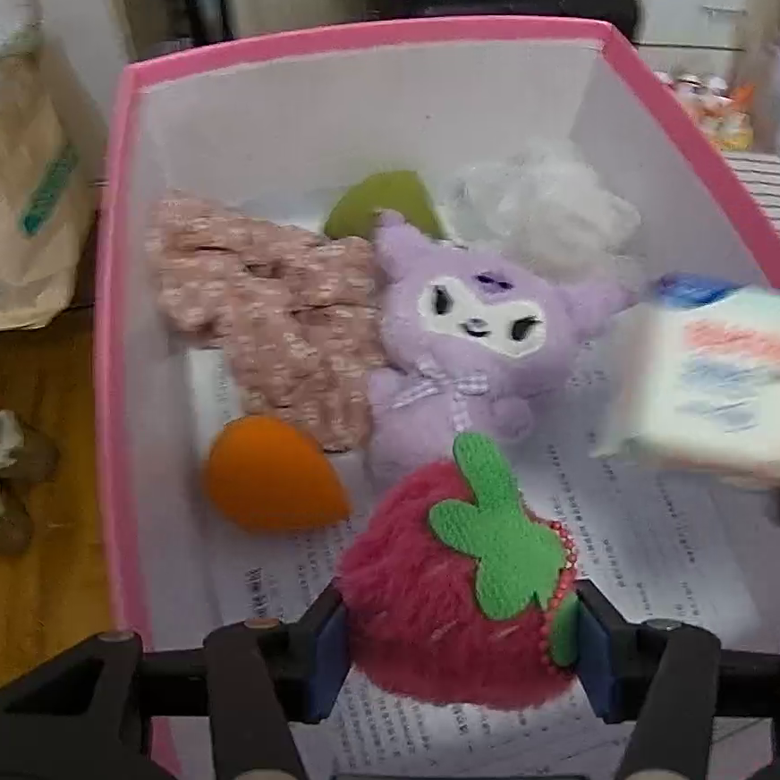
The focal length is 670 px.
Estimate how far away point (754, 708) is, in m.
0.094
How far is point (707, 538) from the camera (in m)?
0.254
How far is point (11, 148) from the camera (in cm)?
69.5
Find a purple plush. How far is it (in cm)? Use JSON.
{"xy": [470, 334], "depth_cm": 24.4}
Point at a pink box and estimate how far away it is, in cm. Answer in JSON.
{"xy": [354, 36], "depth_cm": 22.6}
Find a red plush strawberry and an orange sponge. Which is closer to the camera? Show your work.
Red plush strawberry: pixel (453, 603), depth ≈ 13.5 cm
Orange sponge: pixel (274, 474), depth ≈ 22.1 cm
Compare the depths: 13.5 < 22.1
Closer: red plush strawberry
